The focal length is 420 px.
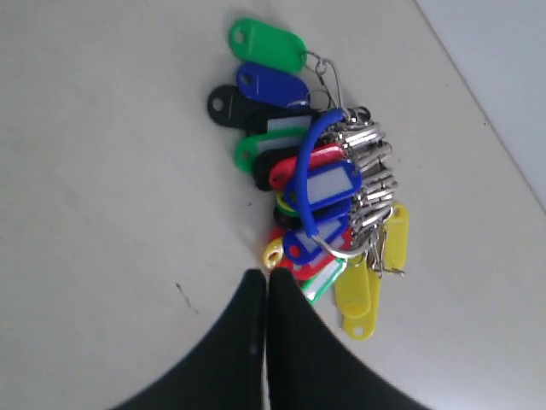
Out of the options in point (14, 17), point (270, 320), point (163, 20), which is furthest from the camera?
point (163, 20)

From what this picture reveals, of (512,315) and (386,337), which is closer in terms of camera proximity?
(386,337)

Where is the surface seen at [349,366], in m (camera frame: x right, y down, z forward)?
(0.013, 0.030, 0.072)

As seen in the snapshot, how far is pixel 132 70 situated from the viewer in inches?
8.12

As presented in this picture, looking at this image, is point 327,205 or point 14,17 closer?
point 14,17

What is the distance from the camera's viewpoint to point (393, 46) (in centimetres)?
27.9

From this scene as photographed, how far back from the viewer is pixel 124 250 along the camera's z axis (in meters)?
0.21

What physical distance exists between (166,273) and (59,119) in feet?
0.30

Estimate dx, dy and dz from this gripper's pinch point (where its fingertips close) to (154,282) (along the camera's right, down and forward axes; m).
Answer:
(-0.061, 0.018, 0.101)

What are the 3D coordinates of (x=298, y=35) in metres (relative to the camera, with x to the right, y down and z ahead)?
(0.015, -0.089, 0.245)

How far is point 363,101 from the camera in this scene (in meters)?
0.27

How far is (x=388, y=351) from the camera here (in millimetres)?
304

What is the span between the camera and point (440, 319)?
1.071ft

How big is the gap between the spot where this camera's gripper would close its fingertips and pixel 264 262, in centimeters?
12.5

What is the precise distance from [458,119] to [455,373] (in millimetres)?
202

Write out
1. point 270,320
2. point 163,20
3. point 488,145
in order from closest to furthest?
point 270,320, point 163,20, point 488,145

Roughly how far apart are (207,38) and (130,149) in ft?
0.23

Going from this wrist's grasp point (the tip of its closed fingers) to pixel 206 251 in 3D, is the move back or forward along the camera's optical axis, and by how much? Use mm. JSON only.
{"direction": "forward", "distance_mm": 113}

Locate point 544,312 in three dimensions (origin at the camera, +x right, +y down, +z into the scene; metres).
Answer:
(0.252, 0.114, 0.391)

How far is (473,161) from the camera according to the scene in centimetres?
32.6

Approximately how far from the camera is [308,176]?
23.8 cm

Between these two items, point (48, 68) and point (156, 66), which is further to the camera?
point (156, 66)

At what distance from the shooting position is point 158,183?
0.22 meters

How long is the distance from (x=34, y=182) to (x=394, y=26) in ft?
0.76

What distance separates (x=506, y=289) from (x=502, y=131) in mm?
136

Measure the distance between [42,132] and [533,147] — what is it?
32.5 cm

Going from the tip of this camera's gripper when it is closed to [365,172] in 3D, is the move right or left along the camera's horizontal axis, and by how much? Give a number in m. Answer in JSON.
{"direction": "right", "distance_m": 0.060}
